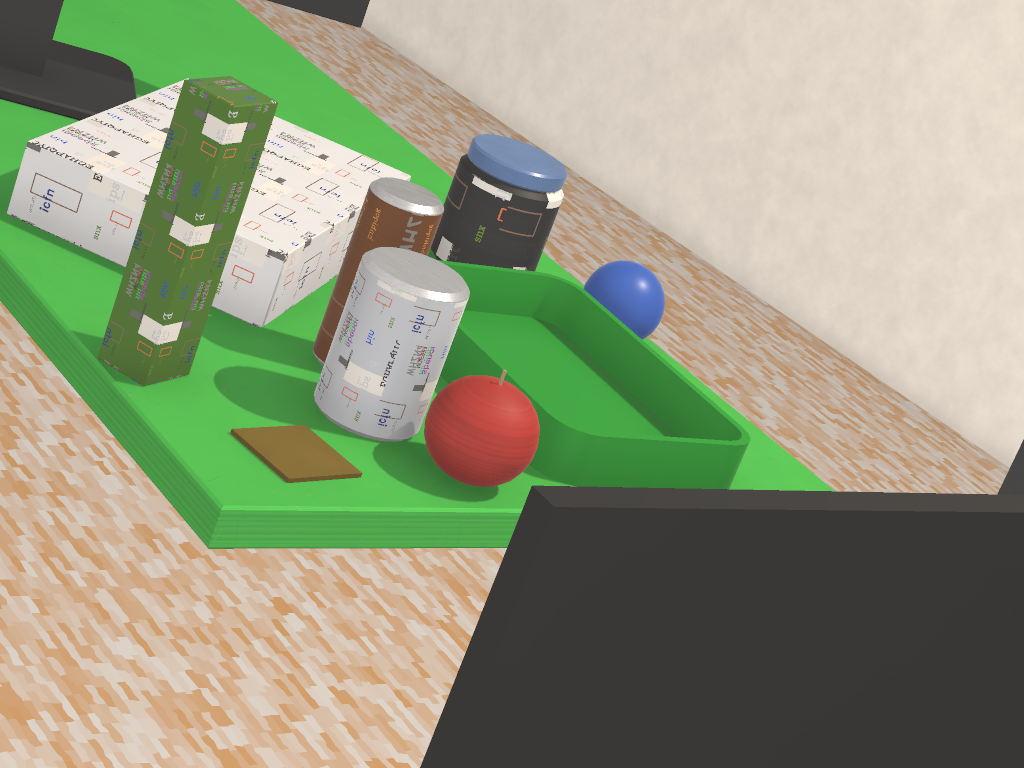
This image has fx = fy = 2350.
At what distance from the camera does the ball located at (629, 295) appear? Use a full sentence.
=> The camera's distance to the ball located at (629, 295) comes out to 6.0 feet.
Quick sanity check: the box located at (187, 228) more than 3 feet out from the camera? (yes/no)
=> Yes
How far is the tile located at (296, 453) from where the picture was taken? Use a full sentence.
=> The range from the camera to the tile located at (296, 453) is 4.8 feet.
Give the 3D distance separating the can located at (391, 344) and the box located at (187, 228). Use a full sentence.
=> Measured point to point, the can located at (391, 344) and the box located at (187, 228) are 0.5 feet apart.
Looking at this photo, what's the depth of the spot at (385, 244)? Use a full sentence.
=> From the lens, the spot at (385, 244) is about 5.2 feet away.
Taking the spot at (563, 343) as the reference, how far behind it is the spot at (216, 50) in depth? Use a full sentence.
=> The front-to-back separation from the spot at (563, 343) back to the spot at (216, 50) is 1.3 feet.
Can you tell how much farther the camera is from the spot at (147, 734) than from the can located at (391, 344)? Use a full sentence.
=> The front-to-back separation from the can located at (391, 344) back to the spot at (147, 734) is 3.9 feet.
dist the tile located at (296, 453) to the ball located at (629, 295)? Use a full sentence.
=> Measured in 3D, the distance from the tile located at (296, 453) to the ball located at (629, 295) is 1.4 feet.
